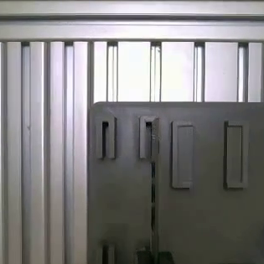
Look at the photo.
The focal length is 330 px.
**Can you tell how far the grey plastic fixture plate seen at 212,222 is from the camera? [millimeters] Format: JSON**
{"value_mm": 291}

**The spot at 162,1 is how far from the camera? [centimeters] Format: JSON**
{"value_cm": 31}

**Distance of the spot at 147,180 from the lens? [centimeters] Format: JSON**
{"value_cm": 29}

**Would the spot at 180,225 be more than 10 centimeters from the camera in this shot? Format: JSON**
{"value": true}

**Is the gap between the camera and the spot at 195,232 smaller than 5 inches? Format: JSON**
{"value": false}

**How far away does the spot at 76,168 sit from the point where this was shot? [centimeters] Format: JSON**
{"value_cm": 30}

